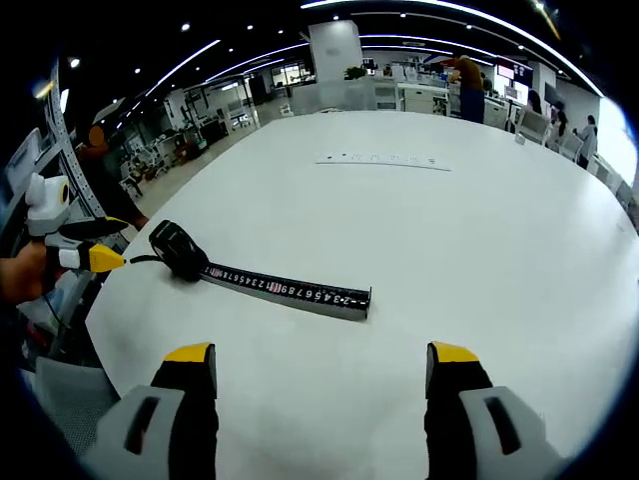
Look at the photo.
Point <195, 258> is 3 cm above the table.
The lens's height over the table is 20 cm.
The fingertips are 7 cm off the table.
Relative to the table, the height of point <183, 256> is 4 cm.
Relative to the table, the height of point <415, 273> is 0 cm.
